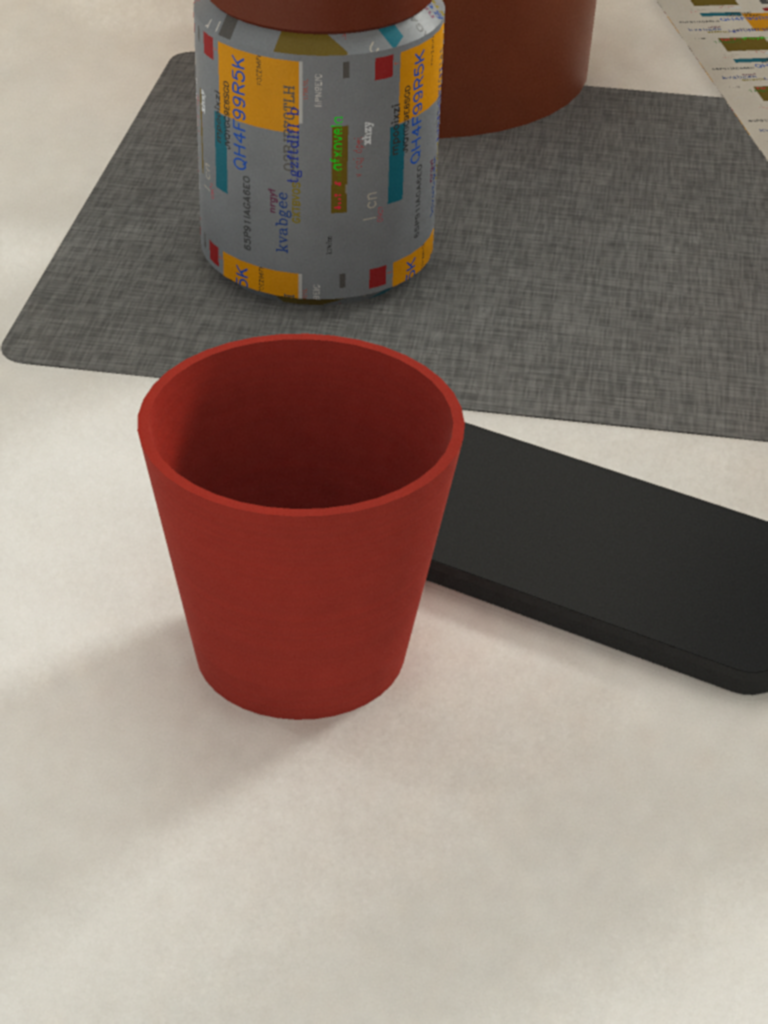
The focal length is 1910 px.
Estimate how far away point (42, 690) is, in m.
0.53
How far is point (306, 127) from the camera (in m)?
0.65
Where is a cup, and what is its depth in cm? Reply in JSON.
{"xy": [300, 573], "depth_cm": 48.0}
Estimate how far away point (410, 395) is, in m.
0.53
